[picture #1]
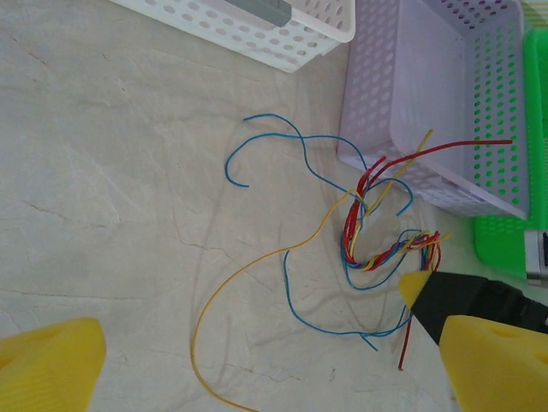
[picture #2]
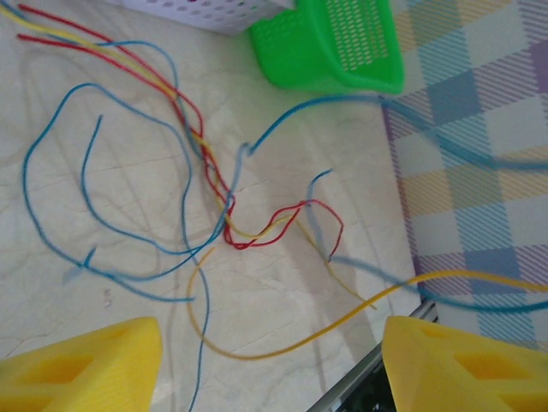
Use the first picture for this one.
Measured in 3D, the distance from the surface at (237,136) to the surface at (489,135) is 38 centimeters.
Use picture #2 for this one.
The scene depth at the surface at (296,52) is 34 centimeters.
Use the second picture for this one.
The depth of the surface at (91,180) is 23 centimeters.
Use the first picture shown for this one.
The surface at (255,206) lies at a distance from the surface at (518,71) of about 43 centimeters.
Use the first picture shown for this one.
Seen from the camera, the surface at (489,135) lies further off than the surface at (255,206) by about 17 centimeters.
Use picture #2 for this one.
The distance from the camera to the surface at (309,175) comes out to 43 centimeters.
